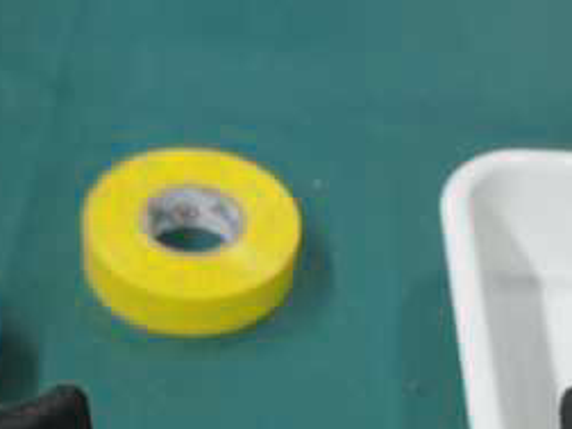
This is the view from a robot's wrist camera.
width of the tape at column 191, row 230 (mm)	71
